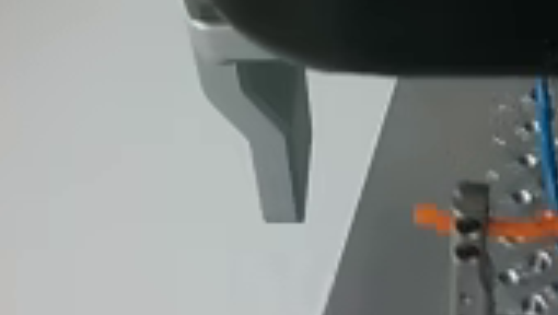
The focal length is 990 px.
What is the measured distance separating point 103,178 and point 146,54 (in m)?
0.272

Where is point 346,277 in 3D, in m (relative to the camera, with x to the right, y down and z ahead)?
(0.024, 0.044, 0.363)

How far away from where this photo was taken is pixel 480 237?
16.9cm

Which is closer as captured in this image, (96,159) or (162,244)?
(162,244)

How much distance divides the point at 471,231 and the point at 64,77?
1.342m

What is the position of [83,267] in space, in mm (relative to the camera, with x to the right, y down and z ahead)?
(-218, 124, 1170)

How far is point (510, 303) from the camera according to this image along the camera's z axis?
348 mm

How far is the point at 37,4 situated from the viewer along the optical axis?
1615 millimetres

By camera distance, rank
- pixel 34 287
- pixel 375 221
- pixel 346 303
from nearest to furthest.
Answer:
pixel 346 303 < pixel 375 221 < pixel 34 287

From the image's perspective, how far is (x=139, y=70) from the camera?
1452 millimetres

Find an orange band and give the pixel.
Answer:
(516,224)

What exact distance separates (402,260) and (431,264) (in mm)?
11

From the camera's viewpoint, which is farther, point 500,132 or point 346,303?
point 500,132

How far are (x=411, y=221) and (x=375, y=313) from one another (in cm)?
4.5

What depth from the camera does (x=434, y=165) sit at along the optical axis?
39.8 centimetres

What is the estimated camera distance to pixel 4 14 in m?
1.606

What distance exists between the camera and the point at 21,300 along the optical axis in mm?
1143

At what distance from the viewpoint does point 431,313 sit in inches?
13.69
